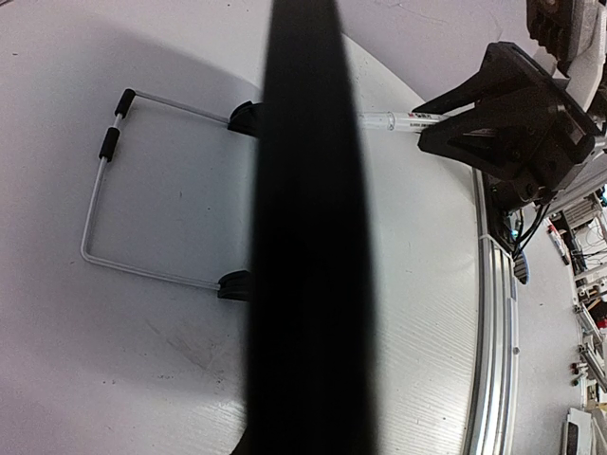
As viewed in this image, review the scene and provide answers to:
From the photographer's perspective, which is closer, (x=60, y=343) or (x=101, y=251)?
(x=60, y=343)

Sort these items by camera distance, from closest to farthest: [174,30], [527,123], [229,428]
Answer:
[527,123]
[229,428]
[174,30]

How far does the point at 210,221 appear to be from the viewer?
24.1 centimetres

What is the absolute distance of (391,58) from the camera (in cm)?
57.2

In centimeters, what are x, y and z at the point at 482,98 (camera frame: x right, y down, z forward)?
(11.0, -7.3, 15.9)

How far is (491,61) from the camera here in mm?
161

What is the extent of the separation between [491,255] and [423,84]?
1.215 ft

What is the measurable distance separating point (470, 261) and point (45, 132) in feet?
1.679

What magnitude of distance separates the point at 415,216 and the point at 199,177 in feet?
0.860

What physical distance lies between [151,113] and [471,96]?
0.817 ft

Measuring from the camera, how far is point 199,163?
0.258 m

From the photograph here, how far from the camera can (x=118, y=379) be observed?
160mm

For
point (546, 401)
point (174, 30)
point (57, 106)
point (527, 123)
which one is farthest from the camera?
point (546, 401)

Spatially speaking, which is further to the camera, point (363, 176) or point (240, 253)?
point (363, 176)

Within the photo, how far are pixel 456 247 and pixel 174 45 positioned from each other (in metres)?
0.437

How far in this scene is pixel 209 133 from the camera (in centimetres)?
27.7

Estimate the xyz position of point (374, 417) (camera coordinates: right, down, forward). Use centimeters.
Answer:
(6.7, 16.6, 23.4)

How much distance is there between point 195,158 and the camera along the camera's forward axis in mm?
258

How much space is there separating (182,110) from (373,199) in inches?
8.66

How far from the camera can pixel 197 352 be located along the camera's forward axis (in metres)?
0.194

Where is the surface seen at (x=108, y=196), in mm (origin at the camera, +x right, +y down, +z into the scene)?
(-135, -18, 206)

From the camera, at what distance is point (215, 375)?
0.630 feet

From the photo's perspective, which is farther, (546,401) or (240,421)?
(546,401)
